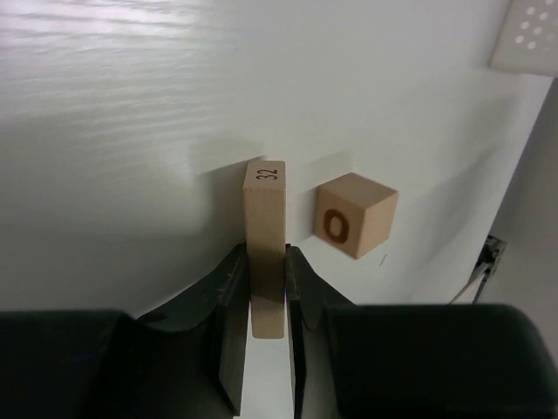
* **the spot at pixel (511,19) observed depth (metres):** 0.249
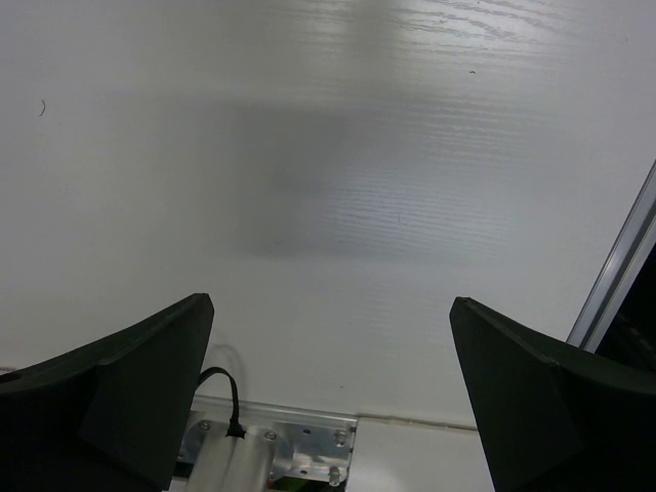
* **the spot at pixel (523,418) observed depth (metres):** 0.094
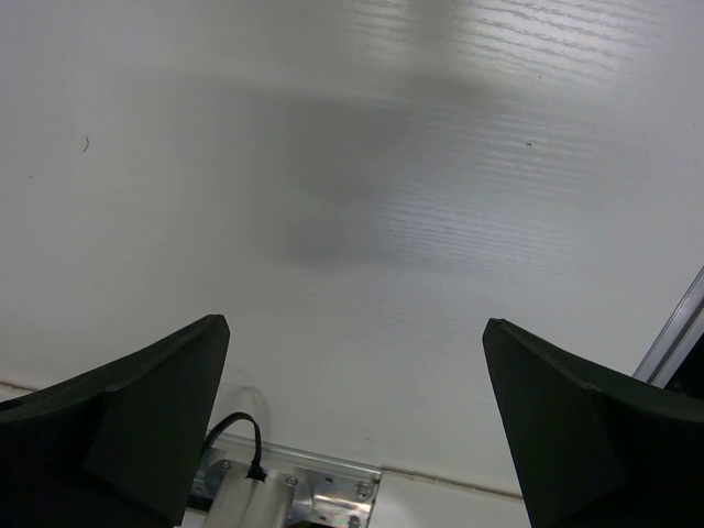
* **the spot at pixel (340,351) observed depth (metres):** 0.306
